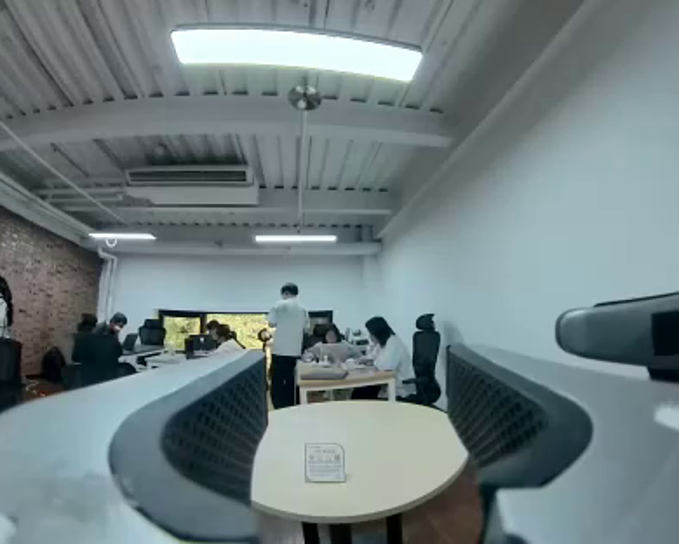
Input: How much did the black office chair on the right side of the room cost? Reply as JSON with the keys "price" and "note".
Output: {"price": null, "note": "The photo doesn't show what the chair cost, so I can't tell."}
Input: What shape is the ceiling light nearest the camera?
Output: It is a long, narrow rectangle that looks slightly curved in the photo.
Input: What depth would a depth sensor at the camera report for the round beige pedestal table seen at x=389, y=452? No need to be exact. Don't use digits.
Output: Three feet.
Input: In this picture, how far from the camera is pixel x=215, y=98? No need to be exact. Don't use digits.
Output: Five feet.
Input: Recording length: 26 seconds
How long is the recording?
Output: 26 seconds
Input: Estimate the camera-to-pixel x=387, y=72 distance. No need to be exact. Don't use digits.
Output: Three feet.
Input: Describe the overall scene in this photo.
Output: This is an office with a white corrugated ceiling, bright strip lights and a brick wall on the left. Several people are gathered around desks at the far end, most of them sitting and one standing with their back to the camera. A small pale table stands in the foreground, with dark gripper parts on both sides of it.
